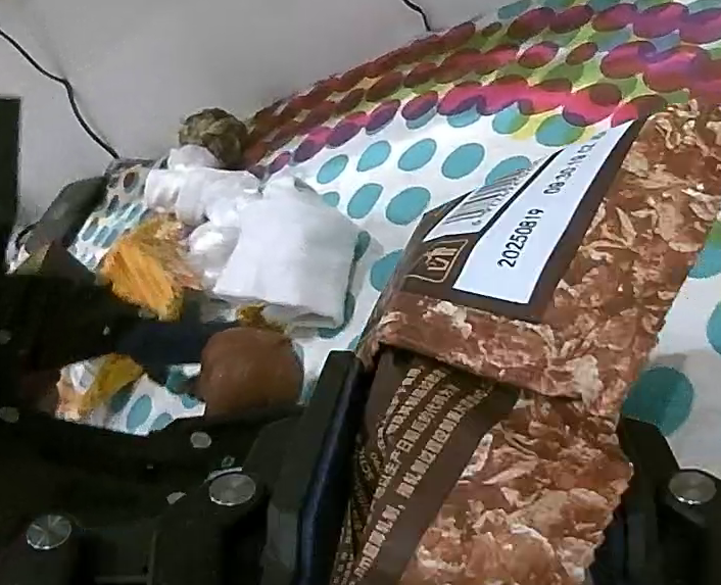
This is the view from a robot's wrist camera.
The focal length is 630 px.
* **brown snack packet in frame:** yes
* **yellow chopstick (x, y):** not visible
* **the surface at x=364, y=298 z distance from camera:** 11.2 in
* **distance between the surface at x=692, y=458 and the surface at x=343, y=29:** 15.3 in
